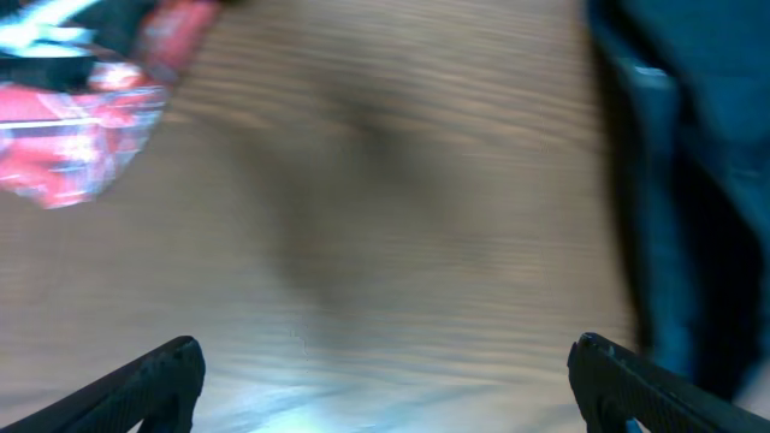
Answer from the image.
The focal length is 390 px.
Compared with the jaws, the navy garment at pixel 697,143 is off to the right.
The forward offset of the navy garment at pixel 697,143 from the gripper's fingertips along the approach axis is 26cm.
